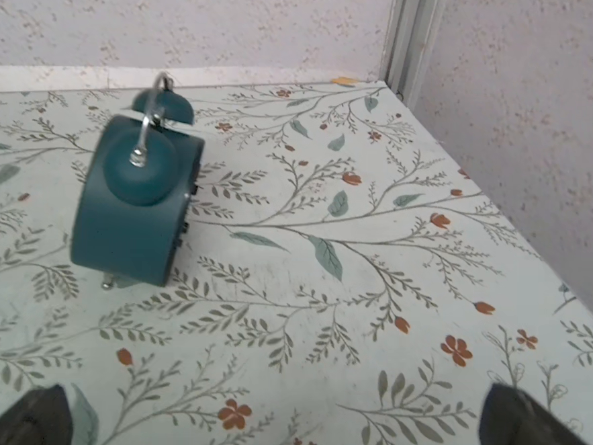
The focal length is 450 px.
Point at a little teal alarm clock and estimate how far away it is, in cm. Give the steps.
Pixel: (134, 206)
Edge pixels: (90, 160), (197, 191)
Apparent span = √((197 - 90)² + (191 - 160)²) = 111 px
Physical span ≈ 5.8 cm
Distance from the camera = focal length × physical span / apparent span = 450 × 5.8 / 111 = 23.5 cm
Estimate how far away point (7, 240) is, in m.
0.290
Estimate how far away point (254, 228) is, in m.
0.319
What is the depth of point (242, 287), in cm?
27.5
